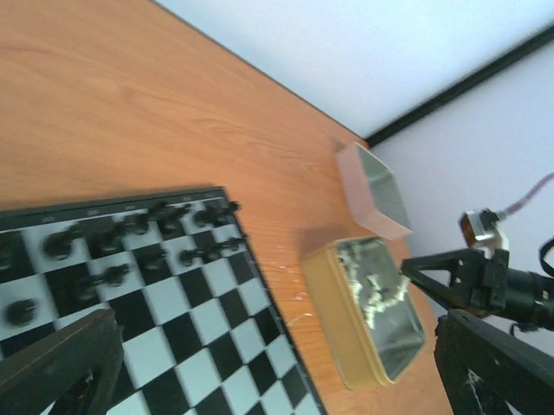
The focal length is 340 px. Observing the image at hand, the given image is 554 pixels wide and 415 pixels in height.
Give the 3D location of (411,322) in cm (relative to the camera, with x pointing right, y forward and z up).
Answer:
(21.9, 53.6, -18.3)

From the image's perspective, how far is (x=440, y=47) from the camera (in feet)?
2.380

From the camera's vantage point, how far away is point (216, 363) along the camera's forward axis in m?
0.278

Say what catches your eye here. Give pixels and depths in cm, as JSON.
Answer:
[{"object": "piece tin", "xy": [346, 346], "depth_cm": 41.0}, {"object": "board", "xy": [173, 303], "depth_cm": 27.3}]

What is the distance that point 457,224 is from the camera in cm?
80.8

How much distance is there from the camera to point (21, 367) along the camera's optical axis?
0.061 meters

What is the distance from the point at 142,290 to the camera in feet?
0.849

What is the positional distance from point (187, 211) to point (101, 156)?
0.095 metres

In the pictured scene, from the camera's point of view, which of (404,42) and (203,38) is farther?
(404,42)

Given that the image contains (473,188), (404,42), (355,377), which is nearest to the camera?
(355,377)

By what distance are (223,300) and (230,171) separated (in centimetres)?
17.9

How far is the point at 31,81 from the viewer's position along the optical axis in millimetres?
285

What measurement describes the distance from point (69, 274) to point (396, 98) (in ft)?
2.753

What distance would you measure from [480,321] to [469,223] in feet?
1.270

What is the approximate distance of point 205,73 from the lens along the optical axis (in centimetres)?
49.0

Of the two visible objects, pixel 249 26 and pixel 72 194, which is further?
pixel 249 26

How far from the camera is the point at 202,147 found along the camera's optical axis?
0.412 m

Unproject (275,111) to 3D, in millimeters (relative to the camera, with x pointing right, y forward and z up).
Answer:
(3, 605, 174)
